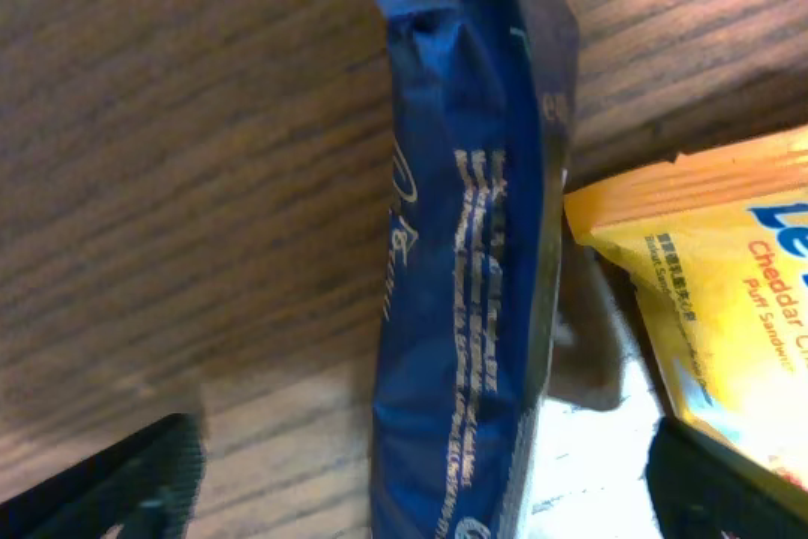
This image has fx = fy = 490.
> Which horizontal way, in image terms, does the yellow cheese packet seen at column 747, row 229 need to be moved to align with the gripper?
Left.
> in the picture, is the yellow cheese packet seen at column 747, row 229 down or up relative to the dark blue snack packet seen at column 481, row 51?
Down.
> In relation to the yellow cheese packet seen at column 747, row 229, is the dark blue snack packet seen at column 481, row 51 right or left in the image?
Left.
